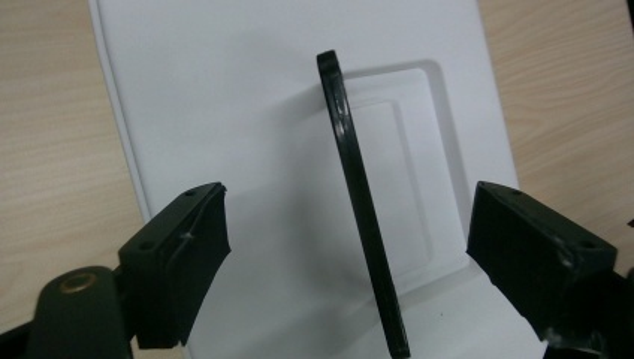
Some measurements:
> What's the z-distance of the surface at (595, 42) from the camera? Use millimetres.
396 mm
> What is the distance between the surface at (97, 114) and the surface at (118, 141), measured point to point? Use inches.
0.9 in
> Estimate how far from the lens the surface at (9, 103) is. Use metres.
0.220 m
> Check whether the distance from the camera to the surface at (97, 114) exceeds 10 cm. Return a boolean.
true
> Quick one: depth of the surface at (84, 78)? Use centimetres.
23.3 cm
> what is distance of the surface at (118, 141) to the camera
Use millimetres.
239 mm
